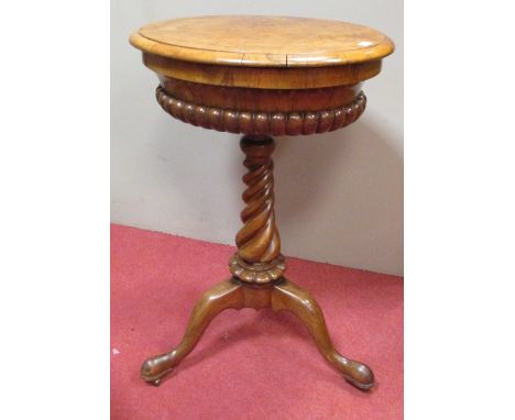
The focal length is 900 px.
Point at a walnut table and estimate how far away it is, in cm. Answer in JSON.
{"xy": [259, 109], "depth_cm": 157.9}
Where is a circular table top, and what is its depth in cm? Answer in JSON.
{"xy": [262, 42], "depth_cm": 158.7}
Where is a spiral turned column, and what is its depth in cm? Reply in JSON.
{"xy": [258, 217], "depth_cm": 185.0}
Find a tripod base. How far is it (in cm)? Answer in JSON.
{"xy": [258, 299], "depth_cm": 189.9}
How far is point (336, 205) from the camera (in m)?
2.274
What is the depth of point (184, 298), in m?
2.159
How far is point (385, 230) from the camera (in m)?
2.257
